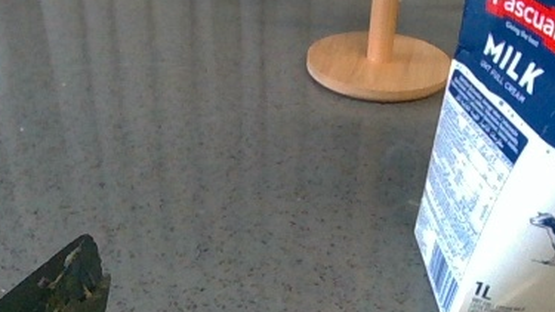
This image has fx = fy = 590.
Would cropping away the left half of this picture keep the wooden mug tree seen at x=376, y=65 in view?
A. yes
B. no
A

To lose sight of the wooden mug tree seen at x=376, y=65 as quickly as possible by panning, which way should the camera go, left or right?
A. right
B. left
B

